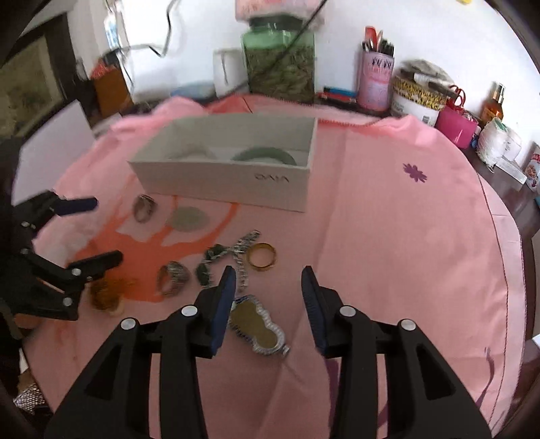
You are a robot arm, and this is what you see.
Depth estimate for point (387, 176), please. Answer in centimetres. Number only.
19.6
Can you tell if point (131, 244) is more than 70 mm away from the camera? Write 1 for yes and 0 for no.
1
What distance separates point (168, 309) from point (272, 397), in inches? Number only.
3.7
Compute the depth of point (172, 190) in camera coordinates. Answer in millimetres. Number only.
198
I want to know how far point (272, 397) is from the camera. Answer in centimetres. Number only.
8.9
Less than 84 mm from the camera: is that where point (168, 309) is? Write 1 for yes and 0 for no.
0
